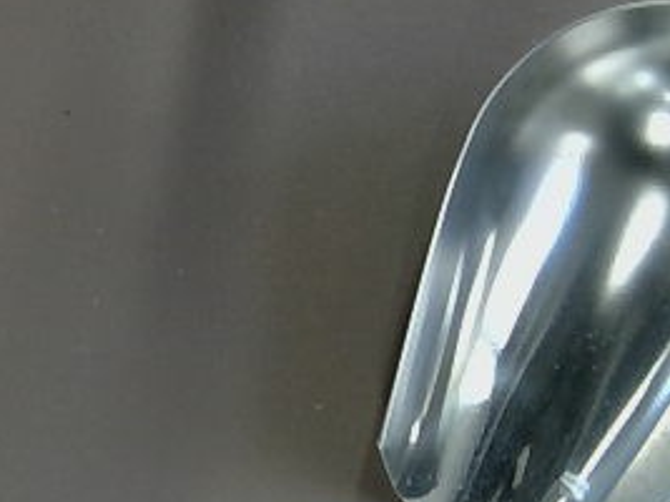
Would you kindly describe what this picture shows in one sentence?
The picture shows a shiny, curved metal object resembling a scoop on the right side, against a plain grey-brown surface.
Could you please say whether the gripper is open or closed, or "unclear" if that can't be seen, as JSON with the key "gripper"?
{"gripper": "unclear"}
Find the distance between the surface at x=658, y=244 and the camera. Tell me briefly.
Looks like 31.1 cm.
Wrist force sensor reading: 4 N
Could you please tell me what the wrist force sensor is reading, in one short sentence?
The wrist force sensor reads 4 N.
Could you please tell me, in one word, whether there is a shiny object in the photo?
Yes
